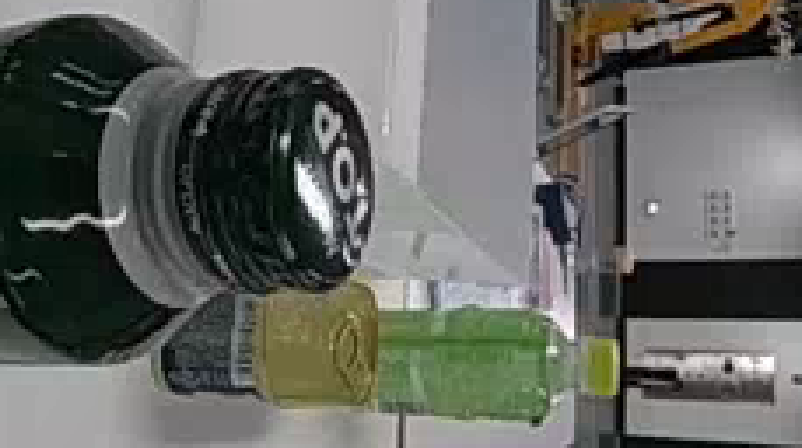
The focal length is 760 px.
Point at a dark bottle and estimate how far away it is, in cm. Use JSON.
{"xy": [26, 187], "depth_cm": 11.5}
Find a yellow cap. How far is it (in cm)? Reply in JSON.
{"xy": [604, 351], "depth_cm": 39.2}
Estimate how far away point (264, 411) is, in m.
0.355
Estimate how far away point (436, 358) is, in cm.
39.7
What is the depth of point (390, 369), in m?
0.404
